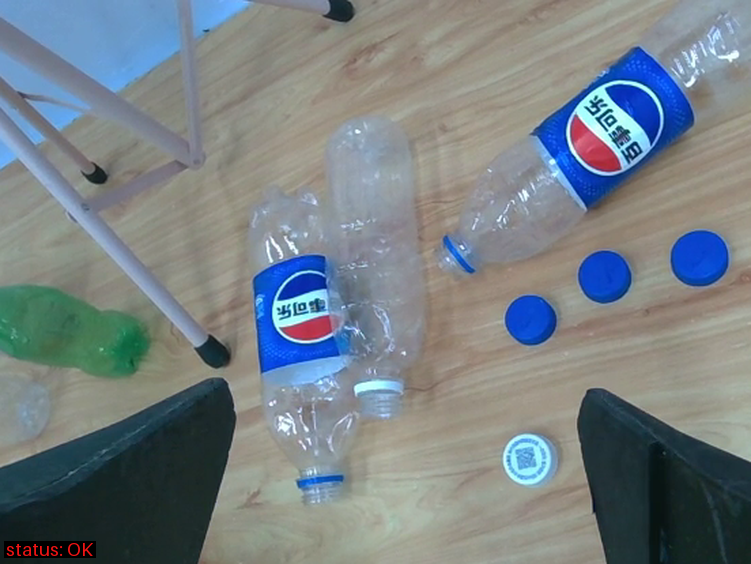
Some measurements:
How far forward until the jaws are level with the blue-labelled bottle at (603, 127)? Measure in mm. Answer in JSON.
{"estimate_mm": 211}

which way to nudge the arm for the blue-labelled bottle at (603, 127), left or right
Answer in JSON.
{"estimate": "right"}

